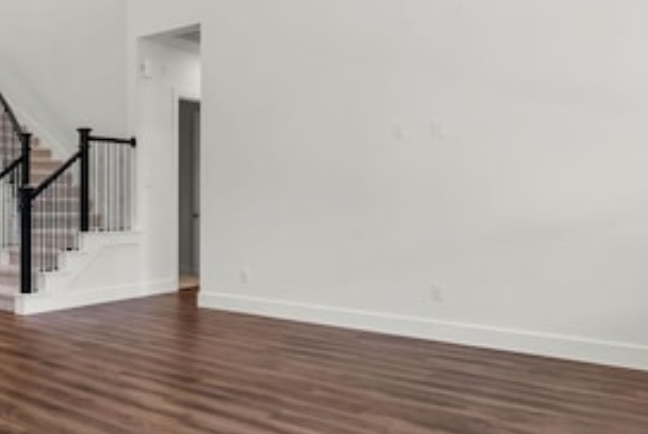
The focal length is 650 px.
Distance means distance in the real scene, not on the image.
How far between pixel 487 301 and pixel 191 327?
7.59 feet

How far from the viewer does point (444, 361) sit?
472cm

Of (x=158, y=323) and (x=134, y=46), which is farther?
(x=134, y=46)

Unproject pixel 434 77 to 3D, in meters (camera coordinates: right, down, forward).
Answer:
(0.80, -1.09, 5.33)

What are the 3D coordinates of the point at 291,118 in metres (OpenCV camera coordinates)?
(-0.34, -0.90, 5.97)

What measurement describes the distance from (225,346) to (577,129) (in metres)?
2.87

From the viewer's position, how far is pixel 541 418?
3641mm

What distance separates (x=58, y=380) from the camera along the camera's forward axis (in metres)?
3.74

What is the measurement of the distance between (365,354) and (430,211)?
1276 mm

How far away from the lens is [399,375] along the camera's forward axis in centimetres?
430

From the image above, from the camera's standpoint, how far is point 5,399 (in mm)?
3316

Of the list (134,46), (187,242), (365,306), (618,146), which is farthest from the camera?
(187,242)

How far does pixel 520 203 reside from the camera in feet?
16.6

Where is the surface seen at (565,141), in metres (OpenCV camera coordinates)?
(1.58, -0.52, 4.90)

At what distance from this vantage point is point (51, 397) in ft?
11.2

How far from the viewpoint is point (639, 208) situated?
4.72 m

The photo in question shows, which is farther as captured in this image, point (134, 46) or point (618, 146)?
point (134, 46)

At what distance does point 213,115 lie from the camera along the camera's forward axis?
21.0ft

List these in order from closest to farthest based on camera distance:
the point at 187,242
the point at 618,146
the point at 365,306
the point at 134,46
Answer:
the point at 618,146 → the point at 365,306 → the point at 134,46 → the point at 187,242

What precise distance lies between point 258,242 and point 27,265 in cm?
221

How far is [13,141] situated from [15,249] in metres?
2.17

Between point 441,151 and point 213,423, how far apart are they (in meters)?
2.97

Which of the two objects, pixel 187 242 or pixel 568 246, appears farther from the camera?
pixel 187 242
